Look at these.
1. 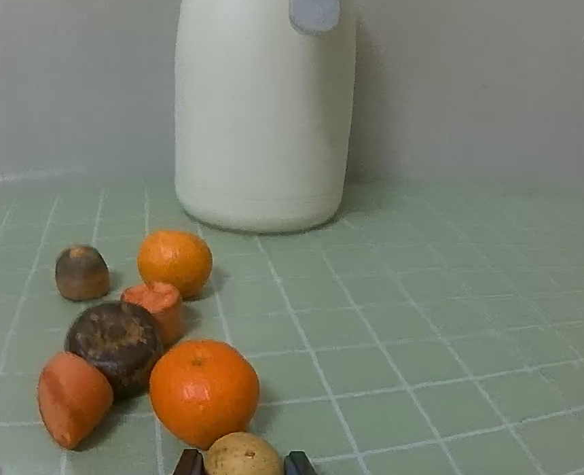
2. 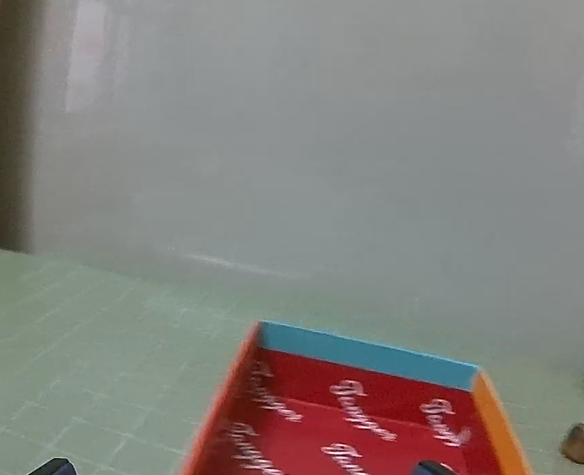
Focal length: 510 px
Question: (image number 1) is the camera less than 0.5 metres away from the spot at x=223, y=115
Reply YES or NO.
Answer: YES.

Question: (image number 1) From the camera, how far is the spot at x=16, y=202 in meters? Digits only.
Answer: 0.400

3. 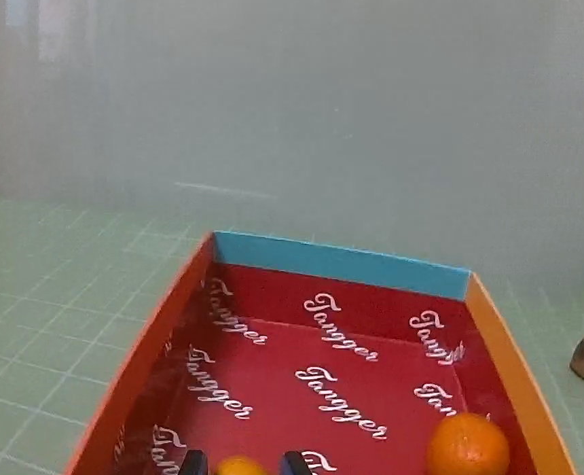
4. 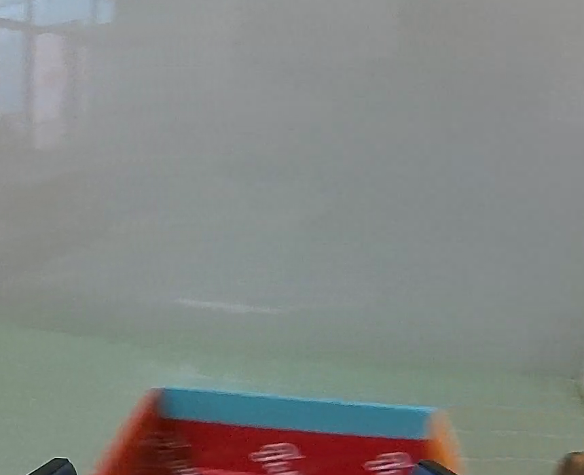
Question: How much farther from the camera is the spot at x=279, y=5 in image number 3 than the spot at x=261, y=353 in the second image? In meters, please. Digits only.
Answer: 0.115

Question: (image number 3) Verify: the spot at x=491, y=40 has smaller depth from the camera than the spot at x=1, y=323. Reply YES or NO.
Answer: NO.

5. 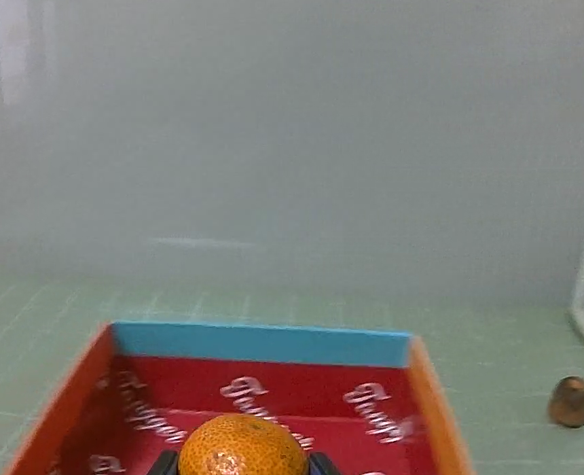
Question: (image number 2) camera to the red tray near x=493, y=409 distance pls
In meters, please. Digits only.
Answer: 0.297

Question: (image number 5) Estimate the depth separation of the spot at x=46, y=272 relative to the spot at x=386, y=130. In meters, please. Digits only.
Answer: 0.073

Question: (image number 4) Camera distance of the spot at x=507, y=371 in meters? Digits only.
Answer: 0.461

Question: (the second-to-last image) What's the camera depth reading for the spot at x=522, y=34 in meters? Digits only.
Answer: 0.421

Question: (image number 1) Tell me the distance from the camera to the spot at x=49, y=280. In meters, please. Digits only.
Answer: 0.282

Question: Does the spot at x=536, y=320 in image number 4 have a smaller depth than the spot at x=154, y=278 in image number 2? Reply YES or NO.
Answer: YES.

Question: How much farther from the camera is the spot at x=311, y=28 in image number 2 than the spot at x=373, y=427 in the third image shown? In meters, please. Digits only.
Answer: 0.285

